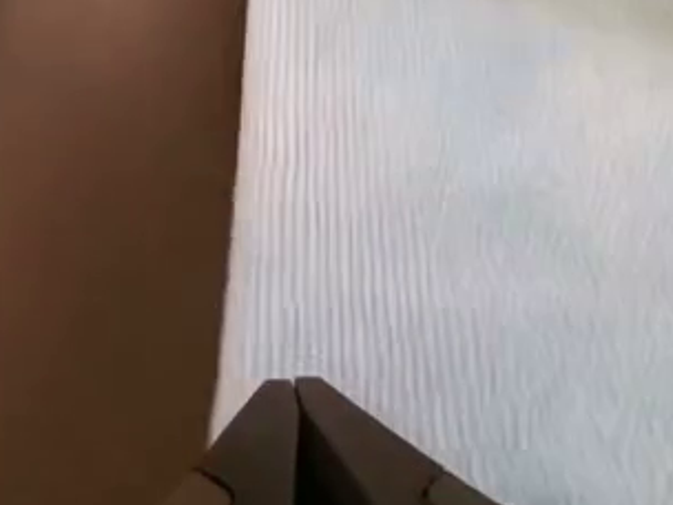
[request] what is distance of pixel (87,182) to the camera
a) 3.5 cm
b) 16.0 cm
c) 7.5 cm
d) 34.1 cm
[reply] b
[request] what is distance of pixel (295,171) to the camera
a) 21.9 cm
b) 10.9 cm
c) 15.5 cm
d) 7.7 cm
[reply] c
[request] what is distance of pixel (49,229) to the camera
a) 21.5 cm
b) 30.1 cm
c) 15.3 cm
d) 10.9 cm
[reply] c
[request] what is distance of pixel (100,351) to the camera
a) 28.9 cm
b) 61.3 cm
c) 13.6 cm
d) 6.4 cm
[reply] c
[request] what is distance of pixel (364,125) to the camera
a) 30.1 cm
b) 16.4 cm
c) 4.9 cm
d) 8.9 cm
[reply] b
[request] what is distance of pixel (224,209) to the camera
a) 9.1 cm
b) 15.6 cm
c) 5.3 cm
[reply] b
